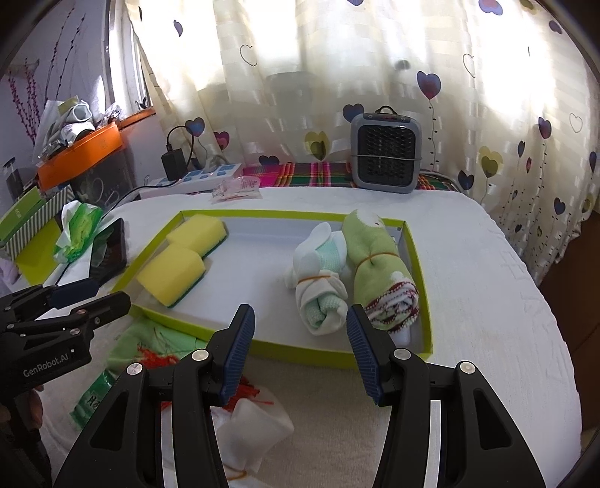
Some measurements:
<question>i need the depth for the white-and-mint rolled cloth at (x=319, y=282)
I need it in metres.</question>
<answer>0.167 metres.</answer>
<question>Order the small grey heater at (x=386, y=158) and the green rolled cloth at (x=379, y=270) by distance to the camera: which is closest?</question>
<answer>The green rolled cloth.</answer>
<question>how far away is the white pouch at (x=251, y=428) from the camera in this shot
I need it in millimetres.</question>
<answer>94 millimetres.</answer>
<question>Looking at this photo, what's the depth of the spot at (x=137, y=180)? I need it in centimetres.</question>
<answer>56.4 centimetres.</answer>
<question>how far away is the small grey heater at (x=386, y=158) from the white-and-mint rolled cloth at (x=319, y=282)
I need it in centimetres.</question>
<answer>26.6 centimetres.</answer>
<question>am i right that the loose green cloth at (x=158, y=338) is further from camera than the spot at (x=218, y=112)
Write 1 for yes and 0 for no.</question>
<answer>0</answer>
